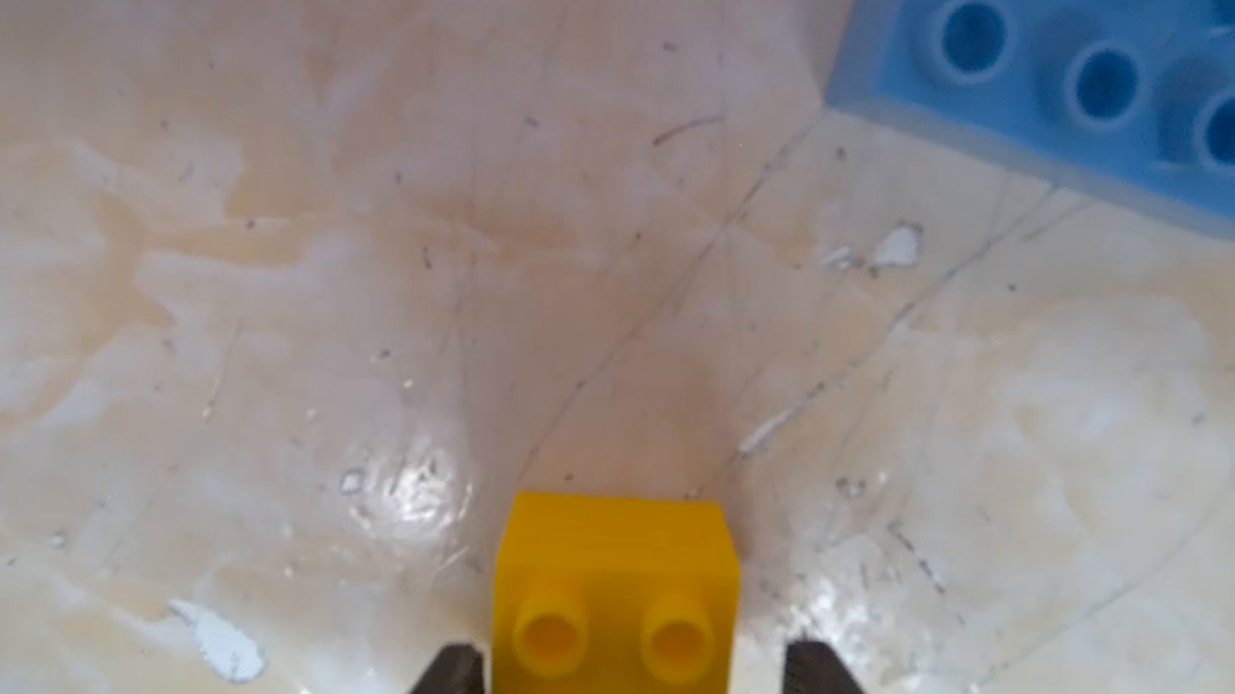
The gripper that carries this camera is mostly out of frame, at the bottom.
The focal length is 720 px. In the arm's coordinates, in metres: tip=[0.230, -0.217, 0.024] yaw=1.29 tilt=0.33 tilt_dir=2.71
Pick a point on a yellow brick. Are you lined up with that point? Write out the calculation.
Yellow brick: pixel (614, 605)
Spot straight below the gripper: (630, 682)
Gap right in the picture ≈ -0.003 m
Gap up in the picture ≈ 0.015 m
Picture right, in the arm's axes = (cos(yaw), sin(yaw)) = (cos(1.29), sin(1.29)) = (0.277, 0.961)
Picture up, in the arm's axes = (-sin(yaw), cos(yaw)) = (-0.961, 0.277)
Move = gap right × picture right + gap up × picture up = -0.003 × (0.277, 0.961) + 0.015 × (-0.961, 0.277) = (-0.015, 0.001) m
New position = tip + move = (0.230, -0.217) + (-0.015, 0.001) = (0.215, -0.216) m
Distance to move = √((-0.015)² + 0.001²) = 0.015 m
Lined up (within 0.02 m)? 0.015 < 0.02, so yes
